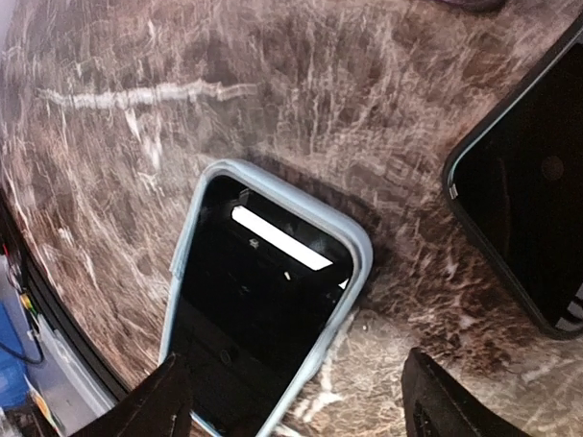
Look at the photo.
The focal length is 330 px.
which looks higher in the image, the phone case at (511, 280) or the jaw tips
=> the phone case at (511, 280)
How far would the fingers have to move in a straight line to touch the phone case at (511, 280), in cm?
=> 7.2 cm
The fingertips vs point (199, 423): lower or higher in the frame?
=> higher
